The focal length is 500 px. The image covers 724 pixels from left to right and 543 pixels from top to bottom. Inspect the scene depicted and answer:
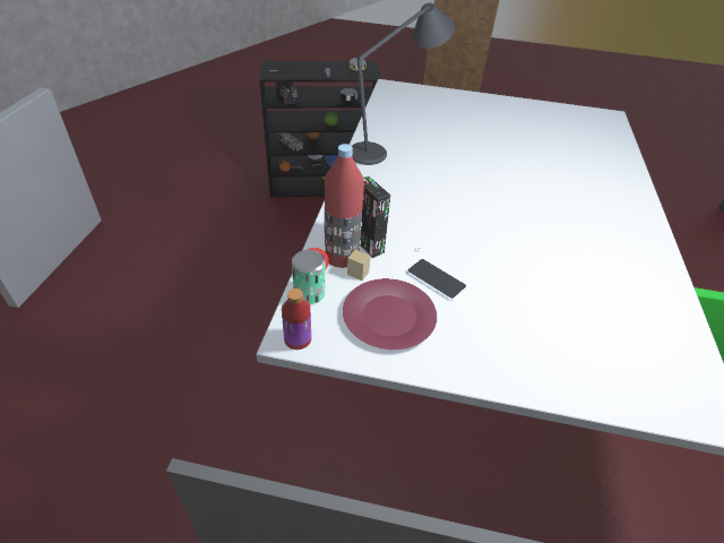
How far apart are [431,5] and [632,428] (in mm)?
1253

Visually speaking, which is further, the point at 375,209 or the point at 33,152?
the point at 33,152

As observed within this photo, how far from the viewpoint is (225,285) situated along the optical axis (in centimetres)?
232.4

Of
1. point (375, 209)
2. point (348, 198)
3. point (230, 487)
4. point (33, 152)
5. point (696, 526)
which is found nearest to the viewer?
point (230, 487)

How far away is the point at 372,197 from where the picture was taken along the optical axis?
3.860 ft

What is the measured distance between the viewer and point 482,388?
102.1 centimetres

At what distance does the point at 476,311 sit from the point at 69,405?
1551 millimetres

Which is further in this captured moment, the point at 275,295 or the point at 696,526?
the point at 275,295

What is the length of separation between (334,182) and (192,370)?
48.02 inches

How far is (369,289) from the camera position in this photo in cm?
119.3

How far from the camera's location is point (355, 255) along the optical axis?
121.1 cm

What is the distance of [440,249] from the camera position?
4.355 feet

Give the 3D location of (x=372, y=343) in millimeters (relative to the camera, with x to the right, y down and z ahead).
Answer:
(23, 153, 1073)

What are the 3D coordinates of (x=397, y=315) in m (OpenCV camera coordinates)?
(0.081, 0.099, 1.148)

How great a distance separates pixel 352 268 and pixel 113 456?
1.155 metres

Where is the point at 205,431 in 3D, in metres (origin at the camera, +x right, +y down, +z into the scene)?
(-0.560, 0.572, 1.799)

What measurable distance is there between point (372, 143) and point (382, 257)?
1.792 feet

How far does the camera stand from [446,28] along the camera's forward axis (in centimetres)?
152.9

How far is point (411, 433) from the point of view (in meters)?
1.832

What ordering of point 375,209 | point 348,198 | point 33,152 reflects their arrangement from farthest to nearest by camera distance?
point 33,152
point 375,209
point 348,198

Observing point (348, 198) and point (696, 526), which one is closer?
point (348, 198)

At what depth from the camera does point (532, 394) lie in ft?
3.337

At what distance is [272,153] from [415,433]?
161.3 cm
